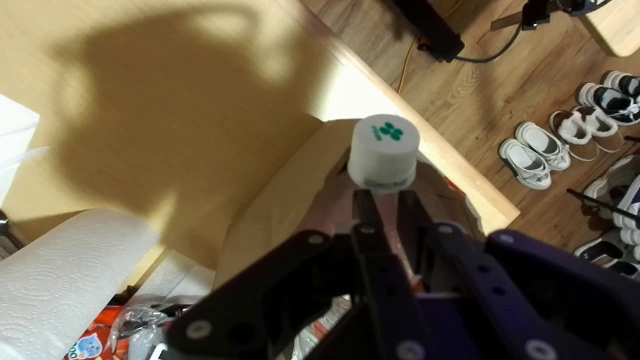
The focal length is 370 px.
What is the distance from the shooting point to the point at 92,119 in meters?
0.509

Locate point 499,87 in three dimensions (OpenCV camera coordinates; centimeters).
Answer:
(63.6, -33.6, 132.0)

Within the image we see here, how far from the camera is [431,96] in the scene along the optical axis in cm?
130.4

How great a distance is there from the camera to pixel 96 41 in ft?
1.599

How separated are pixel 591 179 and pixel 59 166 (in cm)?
170.3

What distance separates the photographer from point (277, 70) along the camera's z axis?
1.680 ft

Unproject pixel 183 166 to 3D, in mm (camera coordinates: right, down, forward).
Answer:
(-202, -20, 533)

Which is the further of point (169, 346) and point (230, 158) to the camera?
point (230, 158)

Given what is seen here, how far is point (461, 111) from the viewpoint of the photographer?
4.348 ft

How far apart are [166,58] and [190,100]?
0.062m

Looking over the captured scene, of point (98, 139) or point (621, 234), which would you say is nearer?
point (98, 139)

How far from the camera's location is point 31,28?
480 mm

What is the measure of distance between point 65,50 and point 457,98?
1.173 m

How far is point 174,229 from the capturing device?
1.816 ft

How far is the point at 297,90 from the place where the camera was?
1.708 ft

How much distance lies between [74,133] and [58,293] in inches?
9.97

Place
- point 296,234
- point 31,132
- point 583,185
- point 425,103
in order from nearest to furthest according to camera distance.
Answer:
point 296,234, point 31,132, point 425,103, point 583,185
